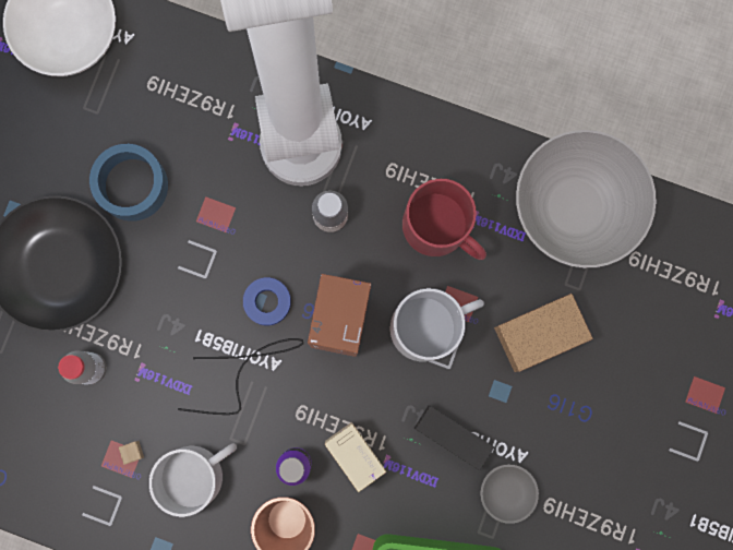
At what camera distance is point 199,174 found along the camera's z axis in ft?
4.92

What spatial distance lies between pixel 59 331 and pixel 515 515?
657 mm

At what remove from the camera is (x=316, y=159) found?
1469mm

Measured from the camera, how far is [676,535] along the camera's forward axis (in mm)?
1462

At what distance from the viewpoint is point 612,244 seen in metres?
1.47

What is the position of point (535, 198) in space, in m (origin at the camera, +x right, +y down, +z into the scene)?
(0.231, -0.106, 1.491)

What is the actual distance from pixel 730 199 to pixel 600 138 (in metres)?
1.02

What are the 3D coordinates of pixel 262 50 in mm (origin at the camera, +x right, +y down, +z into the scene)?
(-101, -218, 1048)

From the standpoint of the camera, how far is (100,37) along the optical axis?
150.4cm

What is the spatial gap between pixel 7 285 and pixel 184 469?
34.9 centimetres

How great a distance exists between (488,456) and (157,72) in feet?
2.29

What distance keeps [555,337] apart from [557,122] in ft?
3.39

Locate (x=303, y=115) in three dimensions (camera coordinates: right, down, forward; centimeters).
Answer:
(-7.2, -18.4, 124.3)

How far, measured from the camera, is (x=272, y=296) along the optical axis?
4.867ft

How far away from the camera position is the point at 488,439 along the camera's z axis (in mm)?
1470

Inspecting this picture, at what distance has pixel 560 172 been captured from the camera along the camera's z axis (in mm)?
1502

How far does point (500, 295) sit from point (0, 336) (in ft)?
2.26

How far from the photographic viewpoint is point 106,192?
58.78 inches
